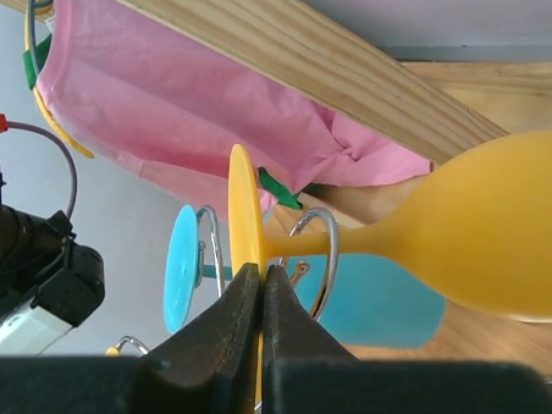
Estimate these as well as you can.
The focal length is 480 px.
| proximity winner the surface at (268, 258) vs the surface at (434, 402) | surface at (434, 402) |
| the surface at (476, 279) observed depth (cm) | 13.7 |
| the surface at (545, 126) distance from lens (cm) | 48.0 |
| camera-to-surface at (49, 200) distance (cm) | 84.6 |
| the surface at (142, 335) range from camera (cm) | 99.4 |
